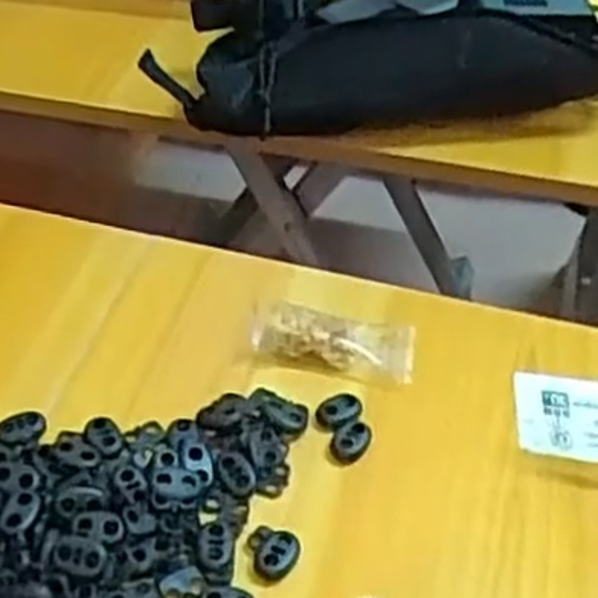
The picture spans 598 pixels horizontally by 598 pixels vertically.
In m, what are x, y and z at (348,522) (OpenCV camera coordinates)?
(0.020, 0.090, 0.422)

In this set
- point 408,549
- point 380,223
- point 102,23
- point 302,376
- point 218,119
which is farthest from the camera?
point 380,223

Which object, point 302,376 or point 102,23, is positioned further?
point 102,23

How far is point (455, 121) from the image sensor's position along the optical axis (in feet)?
2.18

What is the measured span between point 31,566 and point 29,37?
559mm

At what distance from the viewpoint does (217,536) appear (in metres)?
0.41

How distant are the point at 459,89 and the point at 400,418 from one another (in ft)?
0.88

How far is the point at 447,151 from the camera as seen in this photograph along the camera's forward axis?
63.6cm

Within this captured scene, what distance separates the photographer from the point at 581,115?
2.216ft

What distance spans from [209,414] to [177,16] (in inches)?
16.35

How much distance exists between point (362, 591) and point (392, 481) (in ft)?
0.19

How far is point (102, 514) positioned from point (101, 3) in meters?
0.50

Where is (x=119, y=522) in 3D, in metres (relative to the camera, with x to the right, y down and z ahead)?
(-0.070, 0.087, 0.401)

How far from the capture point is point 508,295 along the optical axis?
132.6cm

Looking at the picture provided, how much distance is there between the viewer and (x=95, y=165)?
1.34m

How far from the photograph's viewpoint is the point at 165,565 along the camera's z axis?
0.40 meters

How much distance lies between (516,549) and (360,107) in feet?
1.03

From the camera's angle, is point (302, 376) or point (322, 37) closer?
point (302, 376)

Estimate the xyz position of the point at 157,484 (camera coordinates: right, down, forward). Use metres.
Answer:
(-0.057, 0.074, 0.415)

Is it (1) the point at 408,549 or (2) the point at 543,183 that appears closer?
(1) the point at 408,549

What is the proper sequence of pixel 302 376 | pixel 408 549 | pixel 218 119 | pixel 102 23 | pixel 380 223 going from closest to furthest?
pixel 408 549 < pixel 302 376 < pixel 218 119 < pixel 102 23 < pixel 380 223

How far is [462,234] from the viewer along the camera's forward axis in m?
1.24

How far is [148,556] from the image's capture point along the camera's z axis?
40.1cm
